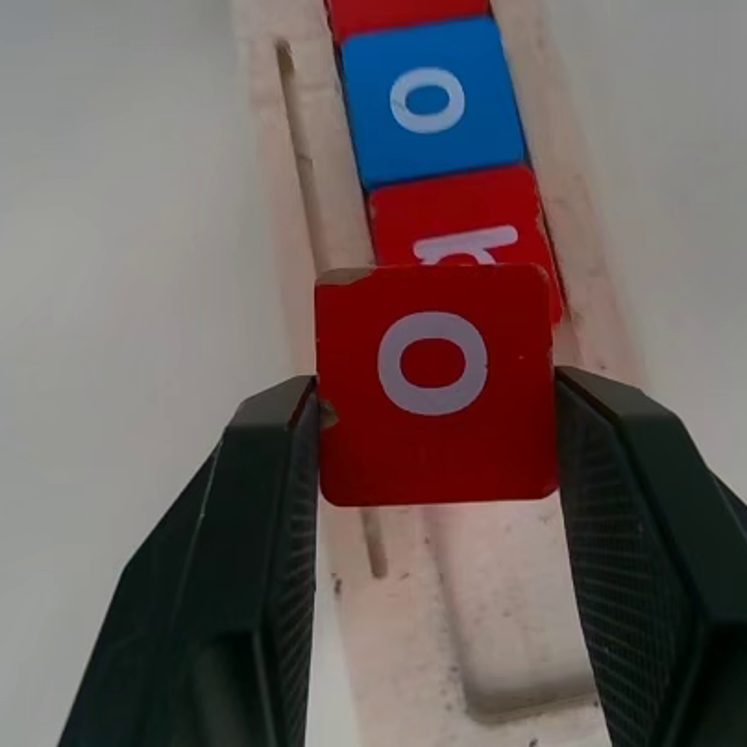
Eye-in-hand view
**Question:** How wide is the blue block at <431, 97> where the fingers would close on it? I need it in metres.
**Answer:** 0.031

